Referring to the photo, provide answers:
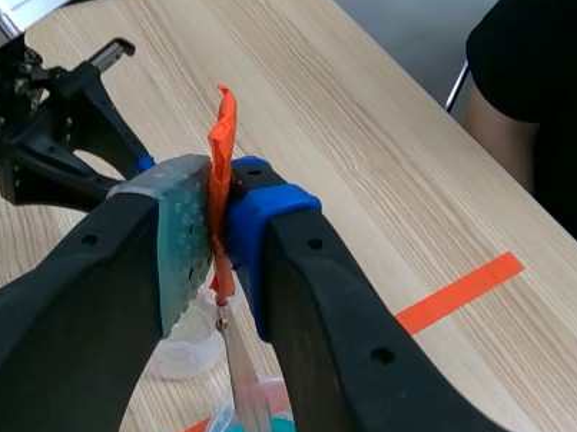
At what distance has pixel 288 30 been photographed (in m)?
0.656

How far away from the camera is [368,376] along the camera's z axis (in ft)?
0.213

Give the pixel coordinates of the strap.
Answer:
(224,132)

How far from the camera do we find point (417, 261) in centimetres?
49.7

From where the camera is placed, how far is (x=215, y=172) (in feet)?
0.399

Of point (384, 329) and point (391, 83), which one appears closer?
point (384, 329)

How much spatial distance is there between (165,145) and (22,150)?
0.243 m

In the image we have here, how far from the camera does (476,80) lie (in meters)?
0.641

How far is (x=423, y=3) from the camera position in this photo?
88.8cm

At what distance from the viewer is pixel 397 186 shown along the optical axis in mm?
541

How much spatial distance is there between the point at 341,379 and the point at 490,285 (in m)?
0.457

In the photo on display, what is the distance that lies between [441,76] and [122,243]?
0.994 meters

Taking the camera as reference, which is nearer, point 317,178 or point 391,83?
point 317,178

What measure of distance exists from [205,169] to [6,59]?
0.795ft

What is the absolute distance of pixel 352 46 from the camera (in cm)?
65.2

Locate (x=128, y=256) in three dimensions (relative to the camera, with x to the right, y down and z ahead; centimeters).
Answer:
(-2.6, 0.6, 9.0)

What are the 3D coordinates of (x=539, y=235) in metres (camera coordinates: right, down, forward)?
(0.230, 0.017, 0.523)

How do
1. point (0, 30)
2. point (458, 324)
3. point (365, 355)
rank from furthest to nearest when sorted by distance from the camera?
point (458, 324) > point (0, 30) > point (365, 355)
